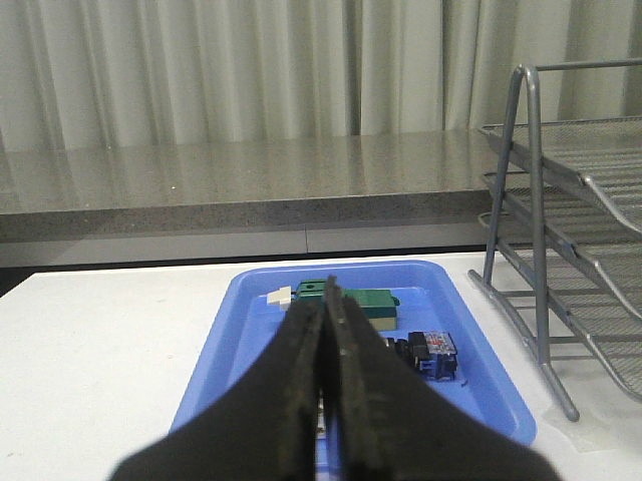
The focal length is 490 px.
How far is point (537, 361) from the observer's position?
44.2 centimetres

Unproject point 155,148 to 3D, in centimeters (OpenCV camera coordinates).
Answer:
(-42.5, -17.8, 126.6)

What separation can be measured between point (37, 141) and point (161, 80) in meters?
0.373

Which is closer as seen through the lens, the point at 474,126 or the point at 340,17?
the point at 340,17

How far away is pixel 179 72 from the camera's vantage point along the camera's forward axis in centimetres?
127.8

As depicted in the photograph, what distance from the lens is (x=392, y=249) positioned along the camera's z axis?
29.21 inches

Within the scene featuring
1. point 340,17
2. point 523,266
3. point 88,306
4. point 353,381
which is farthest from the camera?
point 340,17

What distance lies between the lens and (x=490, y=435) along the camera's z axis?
64 millimetres

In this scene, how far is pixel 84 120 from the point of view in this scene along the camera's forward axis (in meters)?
1.310

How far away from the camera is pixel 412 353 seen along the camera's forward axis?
0.442m

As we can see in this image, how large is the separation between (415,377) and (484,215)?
0.616 meters

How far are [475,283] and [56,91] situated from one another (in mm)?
1156

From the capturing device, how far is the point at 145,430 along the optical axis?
408mm

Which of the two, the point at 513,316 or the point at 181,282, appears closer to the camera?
the point at 513,316

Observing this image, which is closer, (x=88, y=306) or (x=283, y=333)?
(x=283, y=333)

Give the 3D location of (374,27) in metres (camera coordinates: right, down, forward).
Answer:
(0.132, -0.476, 1.234)

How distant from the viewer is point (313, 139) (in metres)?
1.288

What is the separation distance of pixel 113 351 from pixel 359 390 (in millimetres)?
519

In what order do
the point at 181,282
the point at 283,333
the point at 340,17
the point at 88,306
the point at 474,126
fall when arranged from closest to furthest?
the point at 283,333 → the point at 88,306 → the point at 181,282 → the point at 340,17 → the point at 474,126

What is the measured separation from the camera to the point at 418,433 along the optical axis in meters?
0.064

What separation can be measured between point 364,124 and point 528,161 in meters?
0.868

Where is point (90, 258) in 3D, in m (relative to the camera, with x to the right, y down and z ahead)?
(-0.350, 0.060, 0.751)

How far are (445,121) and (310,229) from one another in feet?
2.394
